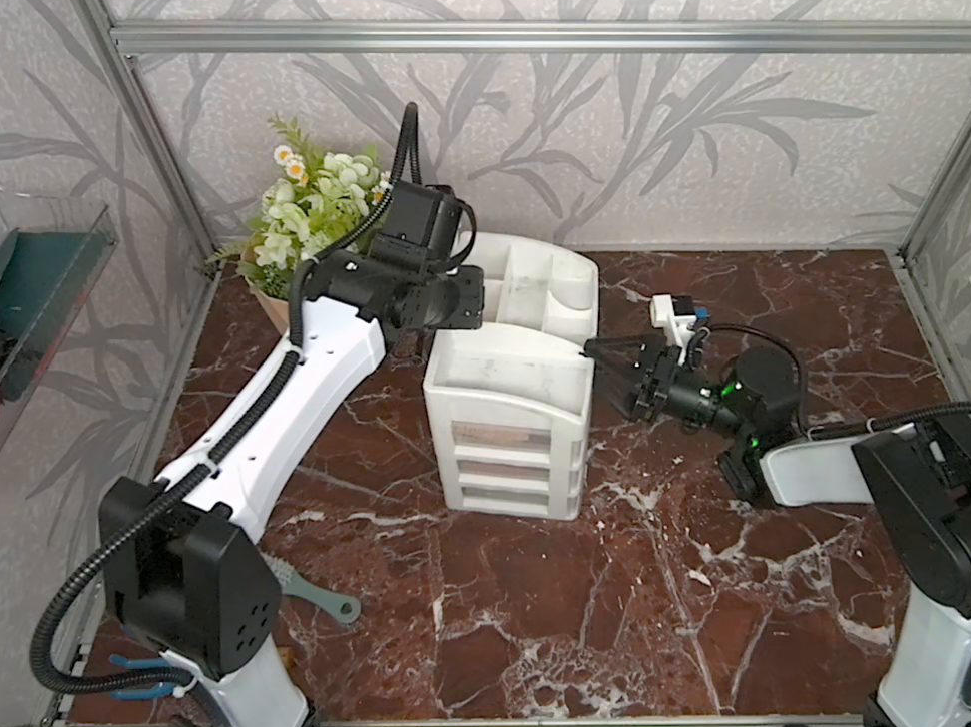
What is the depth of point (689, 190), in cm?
119.4
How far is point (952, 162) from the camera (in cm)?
111.5
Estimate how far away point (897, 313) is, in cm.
115.7
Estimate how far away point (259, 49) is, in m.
0.992
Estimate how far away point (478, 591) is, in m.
0.875
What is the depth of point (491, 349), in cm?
82.3
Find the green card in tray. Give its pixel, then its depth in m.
(37, 277), 0.777 m
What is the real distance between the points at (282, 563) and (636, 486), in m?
0.450
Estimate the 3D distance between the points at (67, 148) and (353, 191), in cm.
37.9
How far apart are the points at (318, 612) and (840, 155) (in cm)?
98.1
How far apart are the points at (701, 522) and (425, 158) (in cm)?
66.2
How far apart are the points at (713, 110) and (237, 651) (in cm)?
91.6
